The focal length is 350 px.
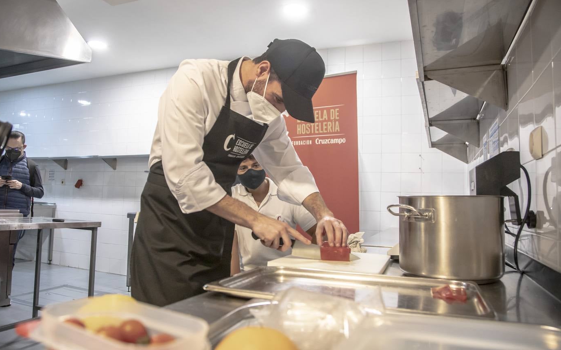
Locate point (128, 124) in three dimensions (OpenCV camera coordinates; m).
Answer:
(-2.12, -0.71, 4.93)

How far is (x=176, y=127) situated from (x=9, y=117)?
6682 mm

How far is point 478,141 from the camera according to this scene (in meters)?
2.27

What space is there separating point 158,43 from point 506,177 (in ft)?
12.8

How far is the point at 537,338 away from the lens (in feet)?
1.66

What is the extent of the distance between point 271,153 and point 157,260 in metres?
0.72

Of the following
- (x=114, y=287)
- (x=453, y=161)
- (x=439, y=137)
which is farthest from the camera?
(x=114, y=287)

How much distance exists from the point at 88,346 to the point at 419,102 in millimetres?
3922

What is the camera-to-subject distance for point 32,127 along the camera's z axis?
5.76m

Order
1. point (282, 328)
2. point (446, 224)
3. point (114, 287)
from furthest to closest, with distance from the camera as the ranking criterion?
point (114, 287) → point (446, 224) → point (282, 328)

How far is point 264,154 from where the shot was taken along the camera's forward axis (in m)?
1.64

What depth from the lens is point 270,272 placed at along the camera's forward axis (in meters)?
0.87

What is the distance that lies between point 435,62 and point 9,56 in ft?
7.31

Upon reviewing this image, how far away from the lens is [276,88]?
130 centimetres

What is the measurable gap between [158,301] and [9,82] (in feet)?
20.4

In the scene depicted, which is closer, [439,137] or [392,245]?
[392,245]

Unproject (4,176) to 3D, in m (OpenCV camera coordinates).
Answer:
(-2.58, 0.01, 3.28)

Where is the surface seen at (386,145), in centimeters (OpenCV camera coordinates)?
(113, -31, 380)

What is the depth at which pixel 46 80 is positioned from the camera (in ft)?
18.0

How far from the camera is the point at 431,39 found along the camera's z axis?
115 cm

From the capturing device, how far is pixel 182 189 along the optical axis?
1010mm

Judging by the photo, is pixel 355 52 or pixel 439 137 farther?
pixel 355 52

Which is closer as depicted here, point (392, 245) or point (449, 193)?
point (392, 245)
